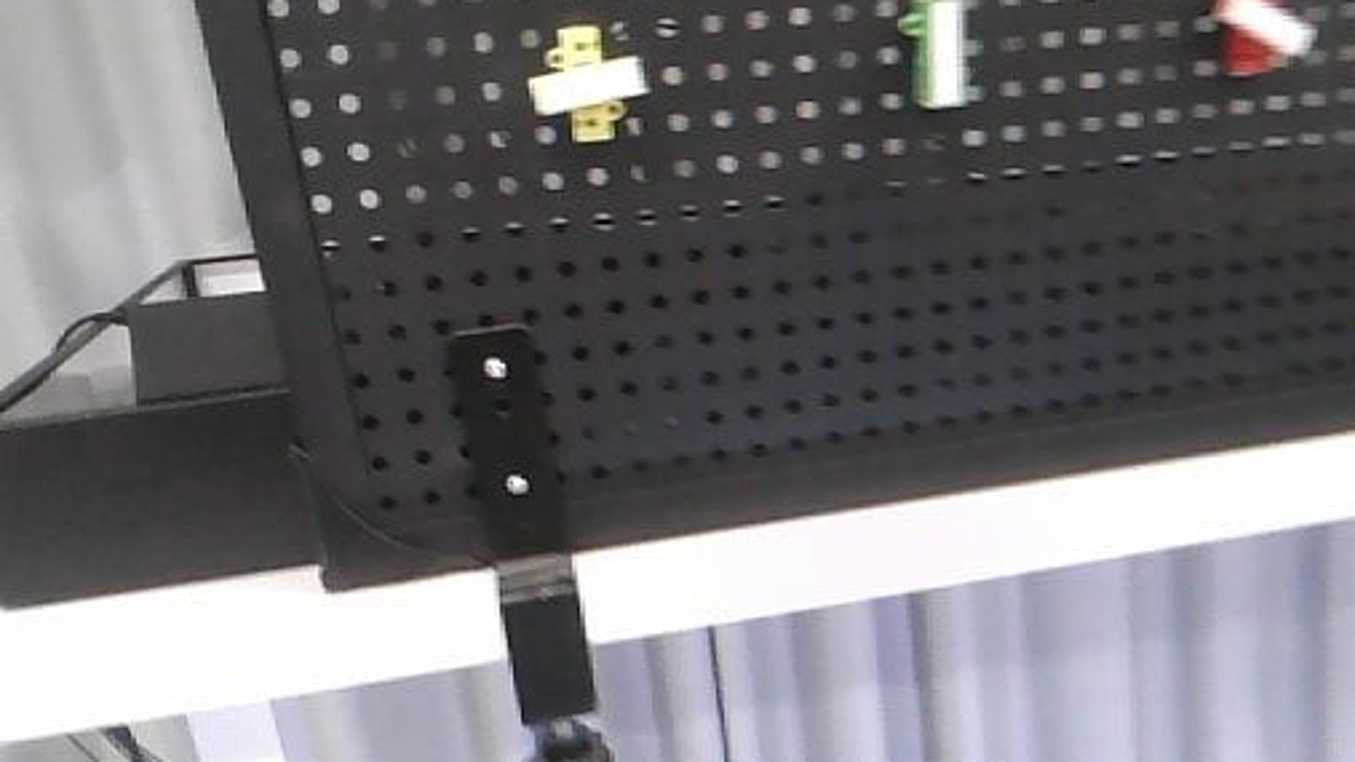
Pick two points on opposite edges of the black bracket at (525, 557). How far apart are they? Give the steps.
Physical size ≈ 2.6 cm
Edge pixels: (494, 563), (563, 551)
Size in pixels = sqrt((563 - 494)^2 + (563 - 551)^2) = 70 px
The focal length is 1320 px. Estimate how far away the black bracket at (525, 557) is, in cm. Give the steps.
Depth = focal length * physical size / size in pixels = 1320 * 2.6 / 70 = 49.0 cm
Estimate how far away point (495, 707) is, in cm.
126.2
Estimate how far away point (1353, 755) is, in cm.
148.5
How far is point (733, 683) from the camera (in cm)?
128.2
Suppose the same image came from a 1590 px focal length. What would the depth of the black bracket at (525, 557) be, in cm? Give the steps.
Depth = focal length * physical size / size in pixels = 1590 * 2.6 / 70 = 59.1 cm
